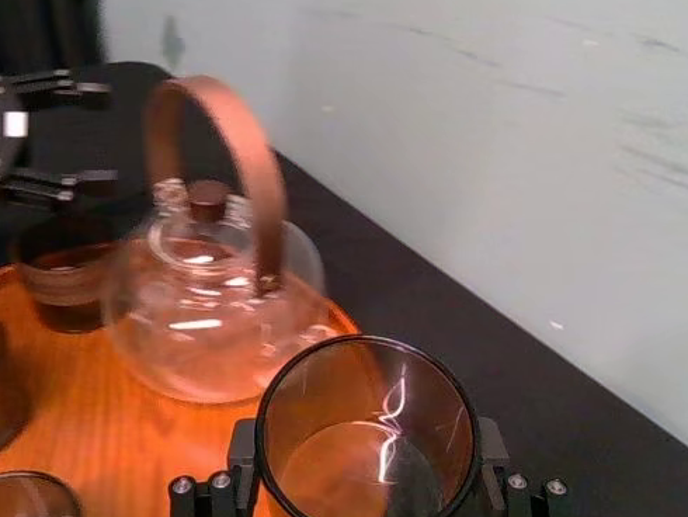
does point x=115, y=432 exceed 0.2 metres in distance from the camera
Yes.
